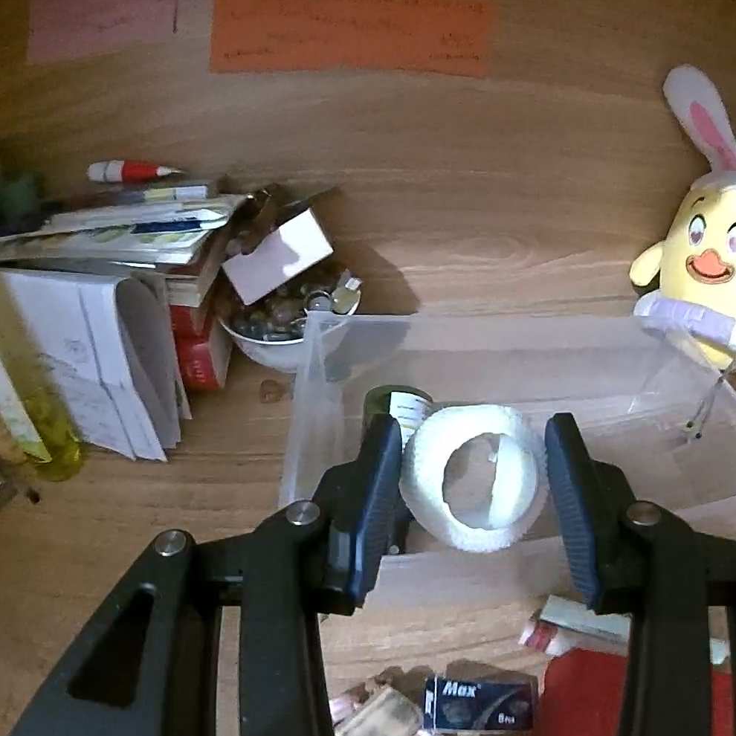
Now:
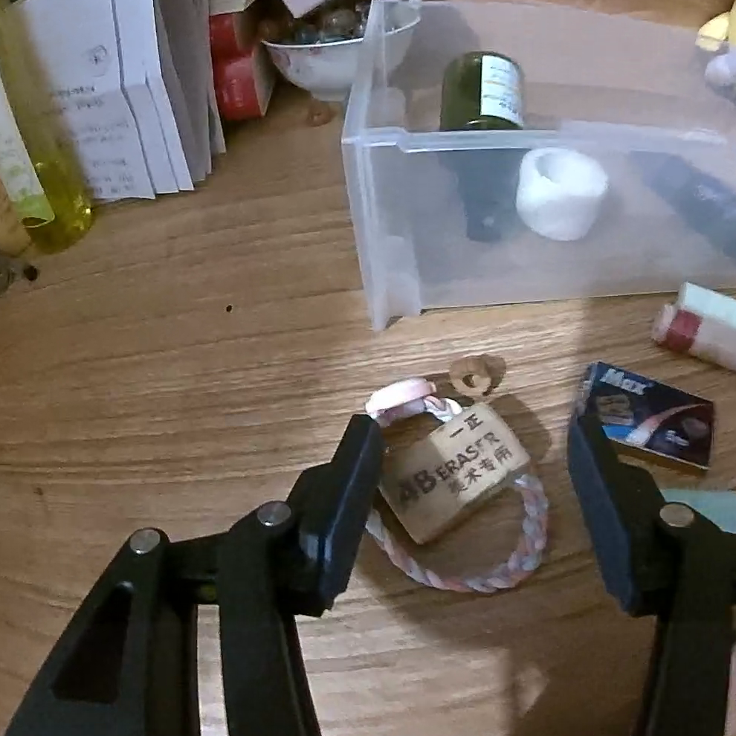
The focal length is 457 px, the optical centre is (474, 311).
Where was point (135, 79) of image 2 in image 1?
[110, 379]
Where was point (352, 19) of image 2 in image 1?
[295, 310]
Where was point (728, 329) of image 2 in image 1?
[579, 634]
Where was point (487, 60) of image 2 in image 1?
[395, 398]
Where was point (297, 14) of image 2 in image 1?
[248, 302]
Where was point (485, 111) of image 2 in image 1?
hidden
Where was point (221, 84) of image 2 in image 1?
[184, 362]
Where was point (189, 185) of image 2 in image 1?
[163, 457]
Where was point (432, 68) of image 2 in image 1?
[364, 370]
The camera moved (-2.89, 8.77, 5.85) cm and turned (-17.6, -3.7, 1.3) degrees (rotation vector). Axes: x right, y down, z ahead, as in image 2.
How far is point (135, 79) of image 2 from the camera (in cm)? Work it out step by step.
In image 1: (110, 379)
Lens distortion: too large to triangulate
Depth ~ 14.8 cm
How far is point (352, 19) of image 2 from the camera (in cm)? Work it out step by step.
In image 1: (295, 310)
Lens distortion: too large to triangulate
Depth ~ 22.4 cm
